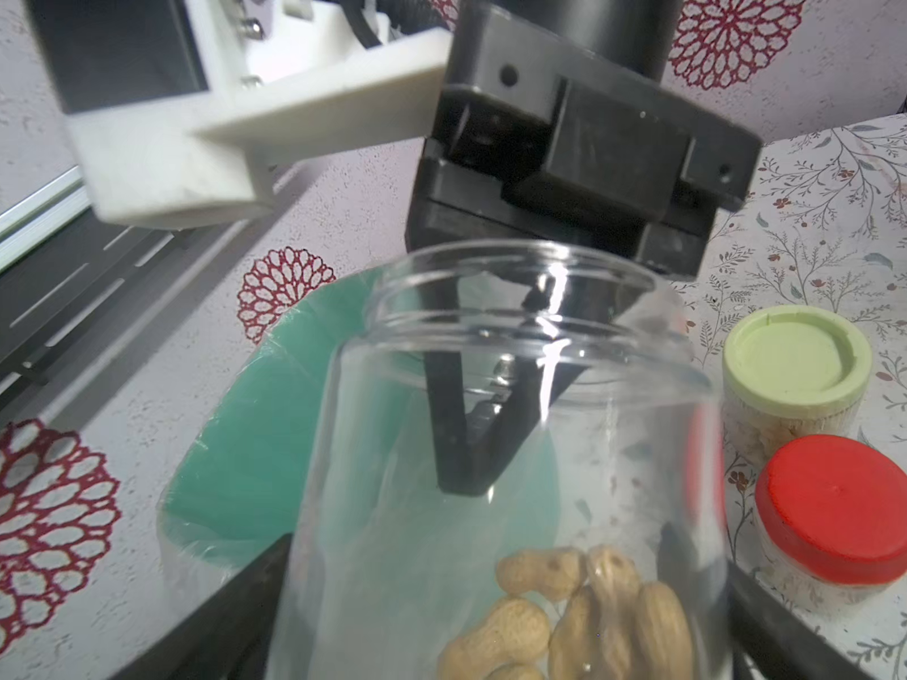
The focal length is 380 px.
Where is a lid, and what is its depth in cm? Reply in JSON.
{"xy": [838, 499], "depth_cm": 21.4}
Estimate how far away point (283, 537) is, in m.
0.080
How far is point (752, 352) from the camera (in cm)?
27.2
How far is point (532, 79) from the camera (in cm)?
6.8
